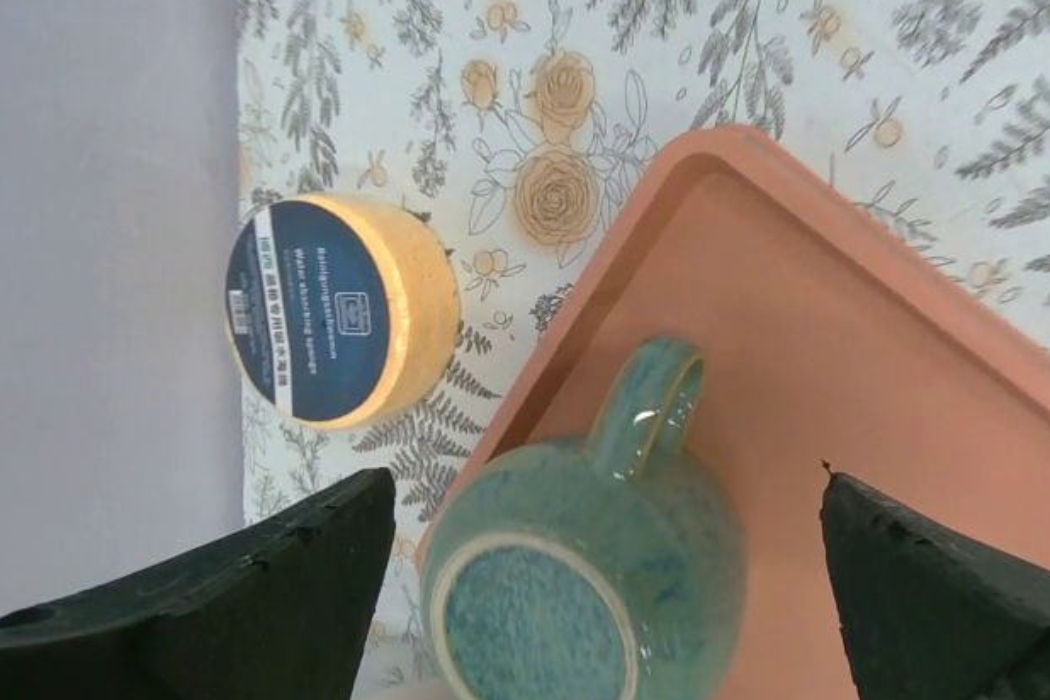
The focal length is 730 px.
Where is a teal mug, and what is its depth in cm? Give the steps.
Location: (581, 571)
Endpoints: (519, 447), (709, 695)
Size in pixels = sqrt((709 - 519)^2 + (695 - 447)^2) = 312 px
True size: about 9.4 cm
Distance = focal length * true size / size in pixels = 730 * 9.4 / 312 = 22.0 cm
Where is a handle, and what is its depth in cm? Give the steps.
Location: (648, 410)
Endpoints: (619, 480), (676, 338)
Size in pixels = sqrt((676 - 619)^2 + (480 - 338)^2) = 153 px
True size: about 4.8 cm
Distance = focal length * true size / size in pixels = 730 * 4.8 / 153 = 22.9 cm
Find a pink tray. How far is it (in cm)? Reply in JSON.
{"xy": [872, 376], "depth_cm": 24.4}
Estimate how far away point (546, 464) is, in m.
0.221
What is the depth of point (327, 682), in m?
0.115
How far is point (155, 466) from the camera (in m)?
0.366
